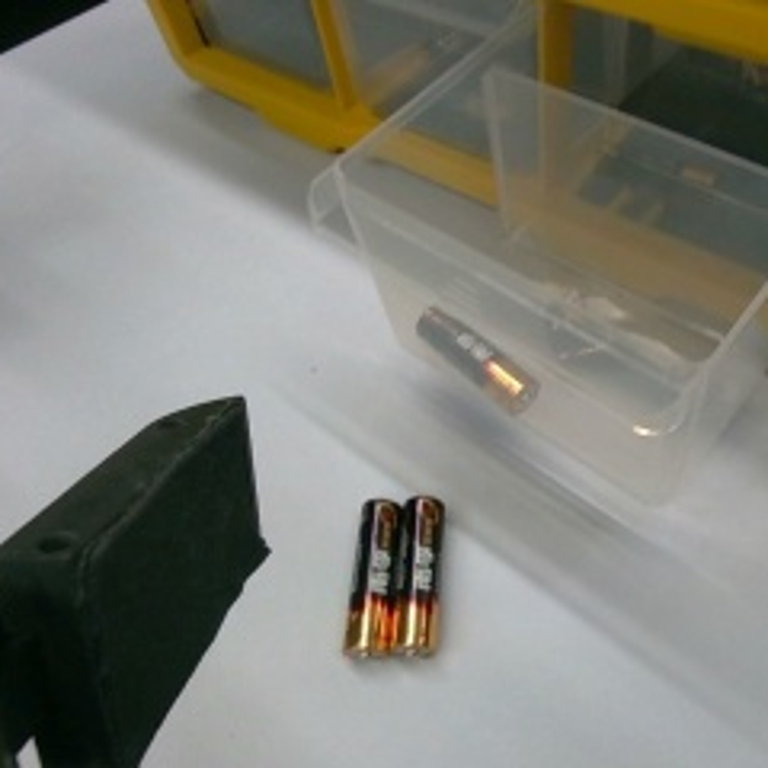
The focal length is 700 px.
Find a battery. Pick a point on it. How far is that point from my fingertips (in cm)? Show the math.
Where the fingertips would meet: at (546, 424), depth ~ 11.2 cm
Battery: at (366, 641), depth ~ 20.6 cm
Forward = object depth - fingertip depth = 20.6 - 11.2 = 9.4 cm
Right of the fingertips ~ -4.6 cm
Down from the fingertips ~ 7.0 cm
Total distance = sqrt(forward**2 + right**2 + down**2) = sqrt(9.4**2 + (-4.6)**2 + 7.0**2) = 12.6 cm
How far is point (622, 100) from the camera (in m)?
0.286
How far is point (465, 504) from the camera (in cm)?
24.1
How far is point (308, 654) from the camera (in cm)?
21.5
